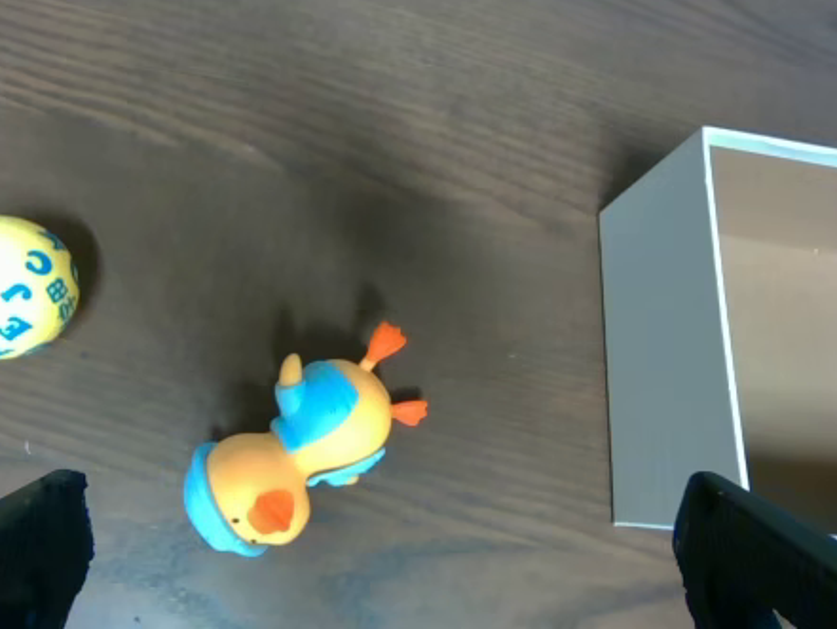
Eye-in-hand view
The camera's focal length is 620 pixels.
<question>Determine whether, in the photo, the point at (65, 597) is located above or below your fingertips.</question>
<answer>below</answer>
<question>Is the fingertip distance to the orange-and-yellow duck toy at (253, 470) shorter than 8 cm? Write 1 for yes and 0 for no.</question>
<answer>0</answer>
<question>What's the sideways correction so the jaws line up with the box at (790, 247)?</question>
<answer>right by 27.3 cm</answer>
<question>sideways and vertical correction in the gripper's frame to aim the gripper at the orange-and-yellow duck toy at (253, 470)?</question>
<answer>left by 5.2 cm, down by 11.1 cm</answer>
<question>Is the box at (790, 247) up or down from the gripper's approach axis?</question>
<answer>down</answer>
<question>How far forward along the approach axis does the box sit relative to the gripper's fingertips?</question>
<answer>about 30.4 cm</answer>
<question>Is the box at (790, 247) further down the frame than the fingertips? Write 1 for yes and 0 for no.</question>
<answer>0</answer>
